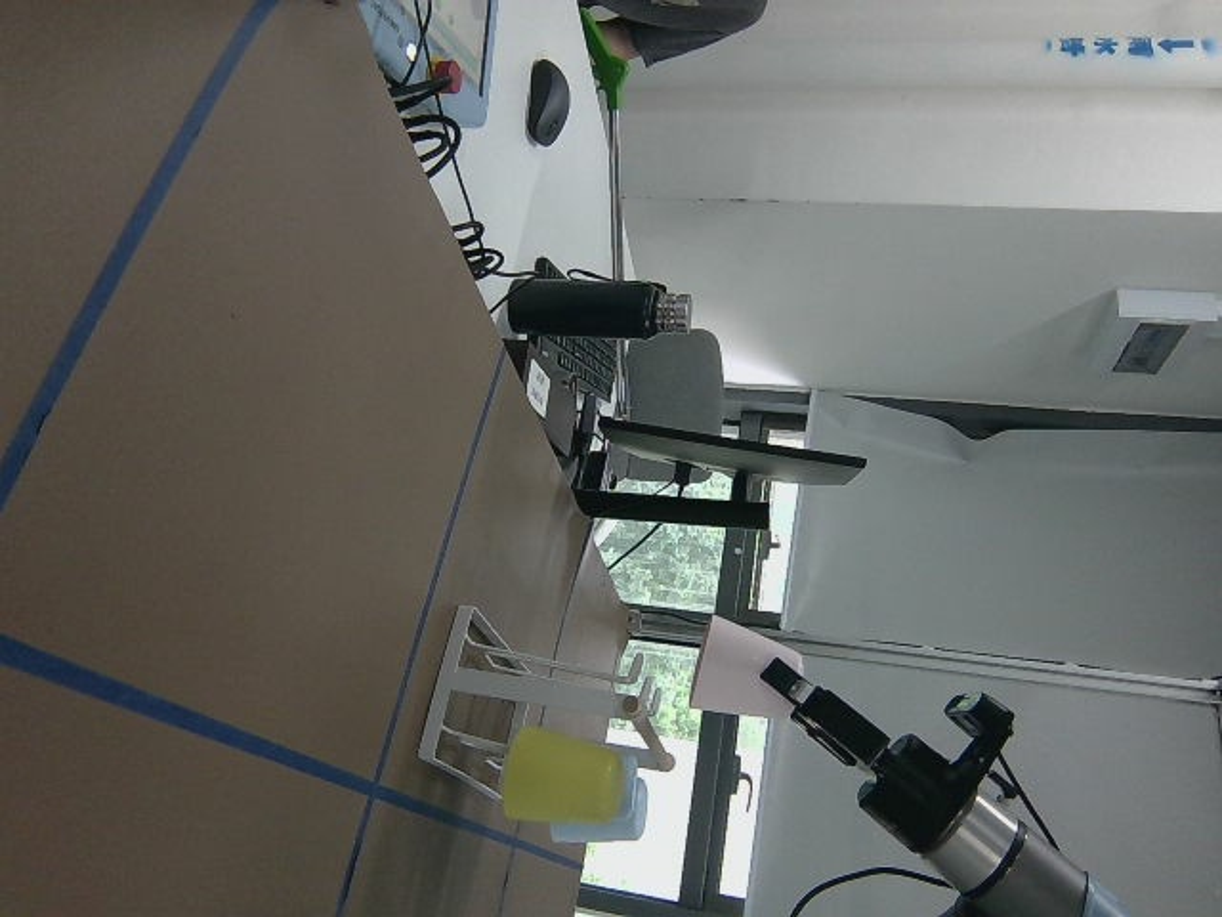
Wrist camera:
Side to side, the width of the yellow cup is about six centimetres.
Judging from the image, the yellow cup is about ten centimetres long.
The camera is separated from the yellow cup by sixty-nine centimetres.
